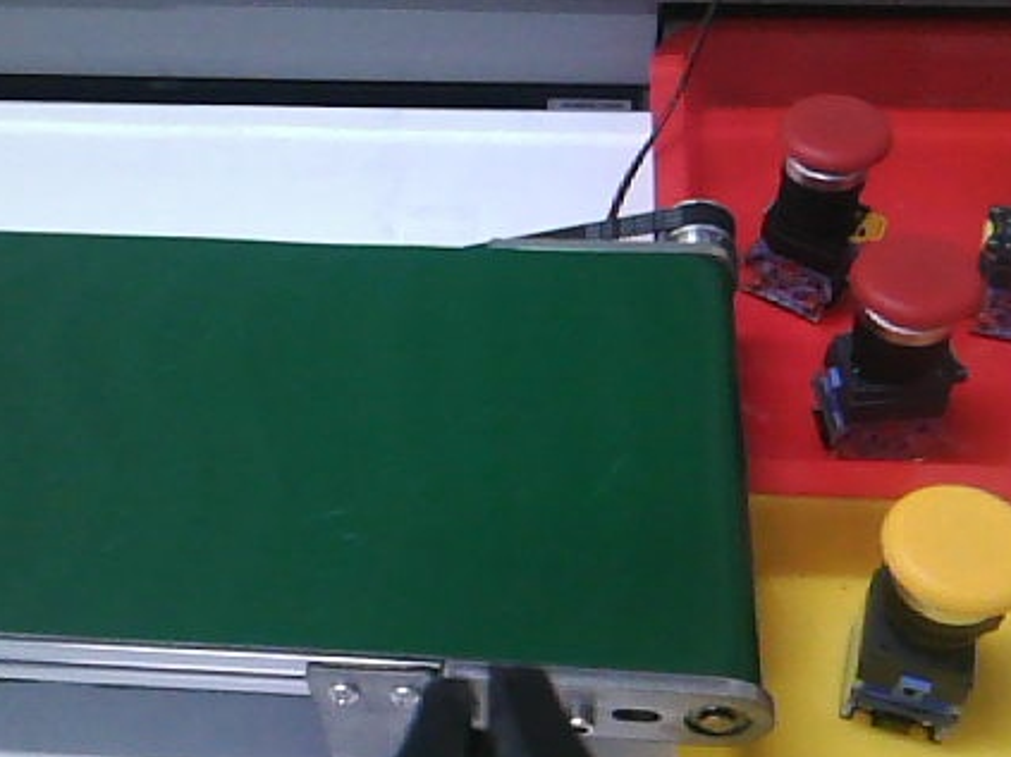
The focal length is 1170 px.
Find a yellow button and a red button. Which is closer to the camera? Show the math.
Yellow button: at (964, 555), depth ~ 29.0 cm
Red button: at (830, 132), depth ~ 39.6 cm
Depths: 29.0 < 39.6
Closer: yellow button
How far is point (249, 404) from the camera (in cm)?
34.2
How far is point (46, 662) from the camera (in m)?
0.304
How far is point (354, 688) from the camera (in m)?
0.296
